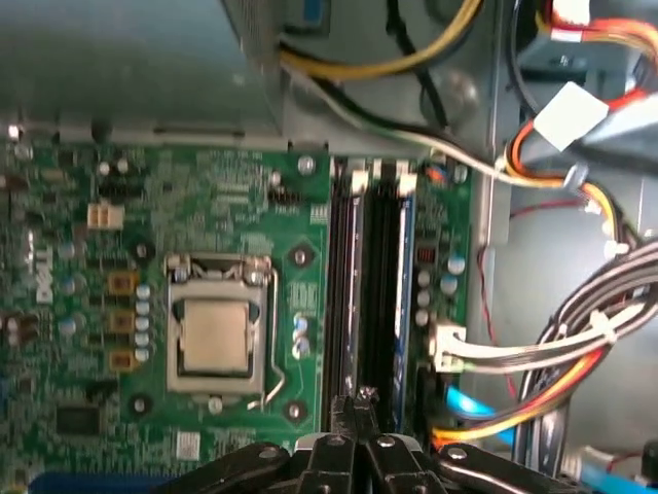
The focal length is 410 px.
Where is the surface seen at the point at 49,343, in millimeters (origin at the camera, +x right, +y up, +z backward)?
(-135, -44, -196)

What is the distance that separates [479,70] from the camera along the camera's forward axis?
0.203m

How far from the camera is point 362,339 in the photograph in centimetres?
18.6

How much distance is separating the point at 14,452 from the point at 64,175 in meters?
0.138

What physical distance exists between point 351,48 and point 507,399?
0.652ft

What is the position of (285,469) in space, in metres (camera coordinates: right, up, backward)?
(-0.010, -0.052, -0.097)

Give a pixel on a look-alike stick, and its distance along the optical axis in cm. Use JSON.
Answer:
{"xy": [397, 287], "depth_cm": 17.8}

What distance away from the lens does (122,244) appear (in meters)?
0.194

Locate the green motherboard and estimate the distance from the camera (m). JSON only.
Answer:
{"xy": [227, 195], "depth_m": 0.194}

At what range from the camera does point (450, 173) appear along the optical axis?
19.2 centimetres

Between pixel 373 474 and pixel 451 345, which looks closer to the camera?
pixel 373 474

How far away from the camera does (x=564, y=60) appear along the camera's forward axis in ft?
0.617

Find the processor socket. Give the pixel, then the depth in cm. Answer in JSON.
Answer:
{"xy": [214, 329], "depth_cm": 19.2}

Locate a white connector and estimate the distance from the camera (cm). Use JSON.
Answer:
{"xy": [445, 345], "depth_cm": 17.5}

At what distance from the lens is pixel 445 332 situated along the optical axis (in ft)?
0.580

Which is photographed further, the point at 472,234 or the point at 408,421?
the point at 472,234

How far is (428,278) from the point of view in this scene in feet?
0.615

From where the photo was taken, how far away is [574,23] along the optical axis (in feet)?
0.451

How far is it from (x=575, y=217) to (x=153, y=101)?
0.209 m

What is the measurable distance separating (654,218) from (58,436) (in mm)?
279
